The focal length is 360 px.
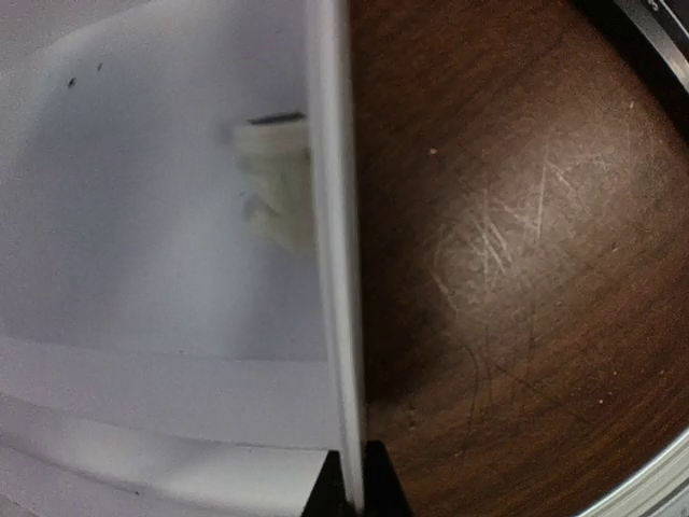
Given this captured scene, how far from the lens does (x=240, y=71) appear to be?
77mm

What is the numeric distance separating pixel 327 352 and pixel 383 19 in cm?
8.7

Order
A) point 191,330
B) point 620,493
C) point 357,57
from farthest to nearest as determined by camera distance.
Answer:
point 620,493 > point 191,330 > point 357,57

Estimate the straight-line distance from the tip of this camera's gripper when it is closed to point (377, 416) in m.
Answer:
0.020

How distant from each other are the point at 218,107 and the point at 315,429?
0.098 meters

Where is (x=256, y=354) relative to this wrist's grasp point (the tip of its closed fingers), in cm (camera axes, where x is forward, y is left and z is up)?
(0.8, 3.0, 2.8)

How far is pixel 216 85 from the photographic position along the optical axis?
0.256 ft

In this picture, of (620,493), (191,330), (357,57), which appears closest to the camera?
(357,57)

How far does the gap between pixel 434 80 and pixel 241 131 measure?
49 mm

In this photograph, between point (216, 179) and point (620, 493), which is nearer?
point (216, 179)

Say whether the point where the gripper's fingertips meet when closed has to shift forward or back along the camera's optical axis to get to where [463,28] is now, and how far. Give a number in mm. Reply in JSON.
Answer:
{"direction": "back", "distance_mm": 19}

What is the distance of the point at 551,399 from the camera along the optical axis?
10.9cm

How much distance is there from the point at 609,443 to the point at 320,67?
0.177 meters

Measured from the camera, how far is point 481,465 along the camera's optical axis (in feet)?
0.394

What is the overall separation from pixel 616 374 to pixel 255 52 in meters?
0.155

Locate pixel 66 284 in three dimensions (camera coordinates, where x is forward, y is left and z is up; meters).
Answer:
(0.097, 0.099, -0.005)

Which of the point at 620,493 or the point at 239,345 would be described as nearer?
the point at 239,345

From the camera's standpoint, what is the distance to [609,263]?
9.3 centimetres

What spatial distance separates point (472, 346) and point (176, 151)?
99 mm

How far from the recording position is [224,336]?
0.100 metres

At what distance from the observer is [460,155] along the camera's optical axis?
85 mm

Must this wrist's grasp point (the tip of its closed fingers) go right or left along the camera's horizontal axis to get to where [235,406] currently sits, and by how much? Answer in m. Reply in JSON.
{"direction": "left", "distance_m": 0.040}

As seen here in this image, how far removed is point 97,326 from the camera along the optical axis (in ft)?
0.334

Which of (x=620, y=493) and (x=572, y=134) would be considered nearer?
(x=572, y=134)

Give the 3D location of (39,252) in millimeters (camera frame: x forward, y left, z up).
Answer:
(93, 110, 6)

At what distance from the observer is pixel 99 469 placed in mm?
124

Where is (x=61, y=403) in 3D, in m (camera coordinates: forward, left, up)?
(0.114, 0.127, -0.058)
